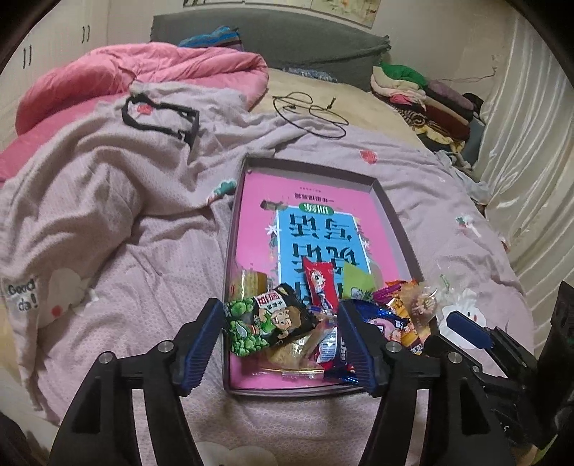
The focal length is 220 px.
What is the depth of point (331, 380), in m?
0.16
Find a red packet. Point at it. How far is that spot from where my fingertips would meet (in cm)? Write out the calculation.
Where the fingertips would meet: pixel (282, 303), depth ≈ 13.1 cm
Red packet: pixel (319, 274), depth ≈ 21.6 cm
Ahead = object depth - fingertip depth = 21.6 - 13.1 = 8.5 cm
Right of the fingertips ≈ 3.7 cm
Down from the fingertips ≈ -0.6 cm
Total distance = sqrt(ahead^2 + right^2 + down^2) = sqrt(8.5^2 + 3.7^2 + (-0.6)^2) = 9.3 cm
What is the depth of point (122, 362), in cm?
6.1
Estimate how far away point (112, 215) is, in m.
0.19
